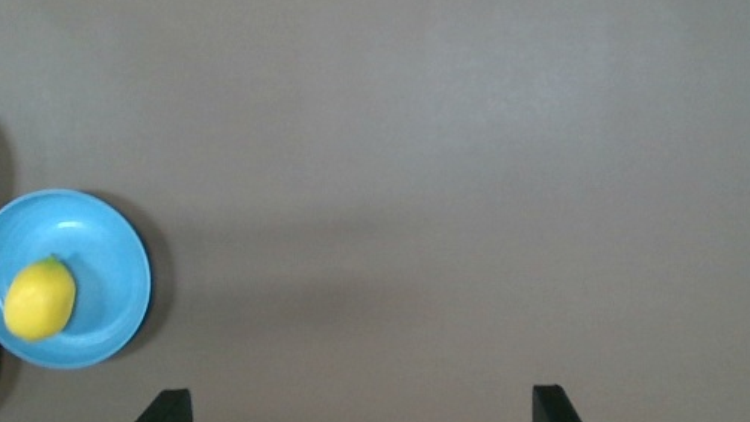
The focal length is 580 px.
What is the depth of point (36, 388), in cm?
66.2
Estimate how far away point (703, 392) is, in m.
0.649
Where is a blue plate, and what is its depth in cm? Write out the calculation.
Pixel: (109, 257)
Opposite edges: (21, 196), (103, 360)
Span in the image = √((103 - 21)² + (360 - 196)²) = 183 px
Physical span ≈ 20.1 cm
Depth = focal length × physical span / span in the image = 580 × 20.1 / 183 = 63.7 cm
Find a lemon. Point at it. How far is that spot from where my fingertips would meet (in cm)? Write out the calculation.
Where the fingertips would meet: pixel (365, 394), depth ≈ 16.4 cm
Lemon: pixel (39, 298), depth ≈ 58.4 cm
Ahead = object depth - fingertip depth = 58.4 - 16.4 = 42.0 cm
Right of the fingertips ≈ -36.1 cm
Down from the fingertips ≈ 5.7 cm
Straight-line distance = √(ahead² + right² + down²) = √(42.0² + (-36.1)² + 5.7²) = 55.7 cm
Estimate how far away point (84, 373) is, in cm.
65.9
